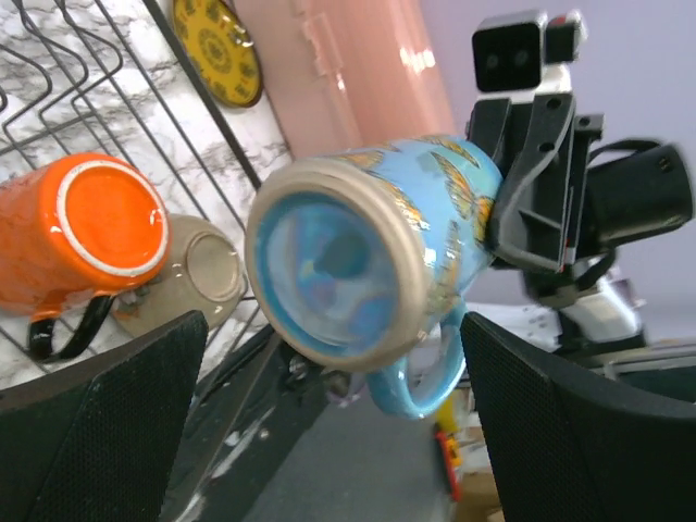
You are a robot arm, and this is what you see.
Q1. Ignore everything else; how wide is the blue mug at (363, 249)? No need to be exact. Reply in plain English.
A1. 0.09 m

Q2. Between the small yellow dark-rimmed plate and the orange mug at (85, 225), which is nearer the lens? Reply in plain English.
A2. Pretty sure it's the orange mug.

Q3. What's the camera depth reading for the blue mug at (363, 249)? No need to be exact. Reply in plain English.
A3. The blue mug at (363, 249) sits about 0.14 m away.

